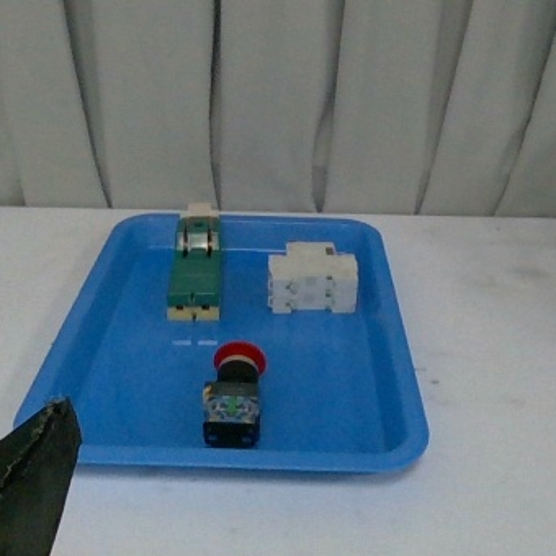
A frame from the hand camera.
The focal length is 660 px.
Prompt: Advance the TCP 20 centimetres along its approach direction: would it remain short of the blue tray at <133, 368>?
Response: yep

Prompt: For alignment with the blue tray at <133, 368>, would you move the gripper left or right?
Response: left

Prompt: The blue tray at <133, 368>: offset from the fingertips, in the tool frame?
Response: left 11.7 centimetres, down 25.0 centimetres, forward 32.5 centimetres

